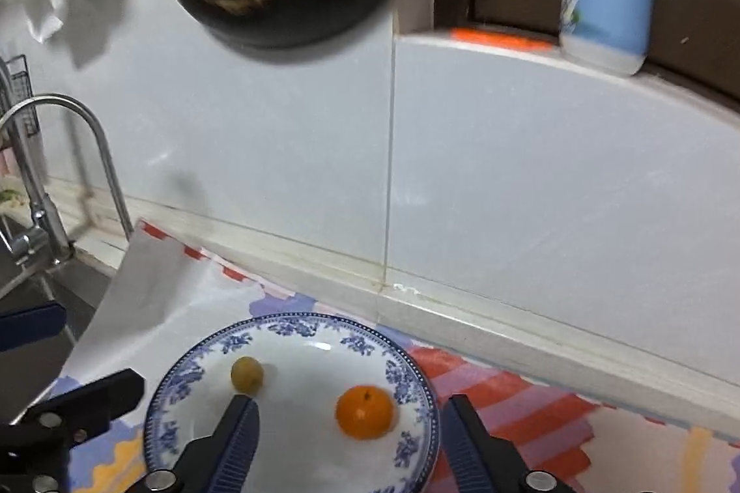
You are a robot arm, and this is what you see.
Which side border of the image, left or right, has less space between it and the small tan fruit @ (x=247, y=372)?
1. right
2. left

2.

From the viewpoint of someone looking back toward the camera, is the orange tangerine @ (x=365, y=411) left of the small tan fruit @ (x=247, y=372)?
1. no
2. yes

2.

